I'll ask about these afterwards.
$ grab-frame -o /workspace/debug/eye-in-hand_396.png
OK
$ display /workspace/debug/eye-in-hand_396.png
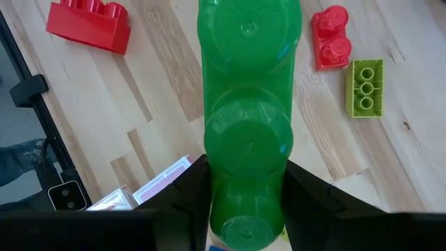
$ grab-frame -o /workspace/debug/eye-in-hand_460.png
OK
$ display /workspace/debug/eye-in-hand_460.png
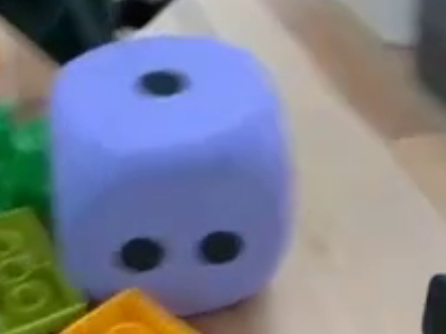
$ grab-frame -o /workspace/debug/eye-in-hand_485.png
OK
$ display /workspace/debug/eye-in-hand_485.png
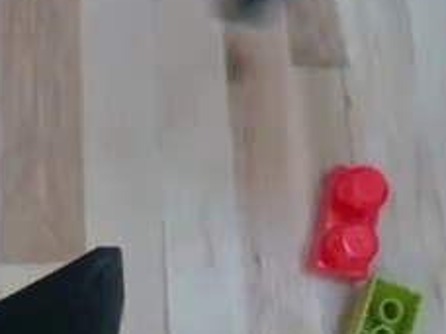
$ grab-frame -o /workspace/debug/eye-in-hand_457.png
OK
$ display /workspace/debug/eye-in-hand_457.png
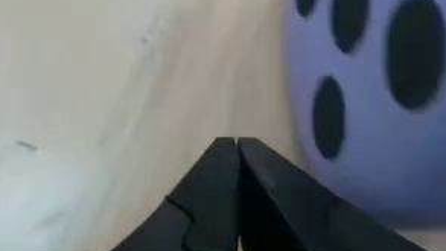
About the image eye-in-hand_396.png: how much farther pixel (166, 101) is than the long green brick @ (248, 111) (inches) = 9.5
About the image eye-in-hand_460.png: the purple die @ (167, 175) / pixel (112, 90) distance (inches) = 1.5
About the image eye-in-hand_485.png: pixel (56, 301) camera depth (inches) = 3.3
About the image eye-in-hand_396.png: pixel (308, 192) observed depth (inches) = 2.7
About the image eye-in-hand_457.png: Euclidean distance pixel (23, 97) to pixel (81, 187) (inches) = 1.0
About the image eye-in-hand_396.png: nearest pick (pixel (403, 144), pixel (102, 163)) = pixel (403, 144)
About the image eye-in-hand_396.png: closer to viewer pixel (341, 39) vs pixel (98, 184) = pixel (341, 39)
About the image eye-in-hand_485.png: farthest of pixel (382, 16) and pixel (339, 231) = pixel (382, 16)
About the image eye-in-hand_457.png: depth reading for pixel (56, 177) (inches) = 4.5
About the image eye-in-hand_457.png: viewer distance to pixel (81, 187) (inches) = 4.5
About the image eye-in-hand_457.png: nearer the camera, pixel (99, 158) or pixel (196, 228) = pixel (196, 228)
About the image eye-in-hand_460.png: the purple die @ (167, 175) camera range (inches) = 9.2
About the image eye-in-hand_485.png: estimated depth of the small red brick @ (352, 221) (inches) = 13.9
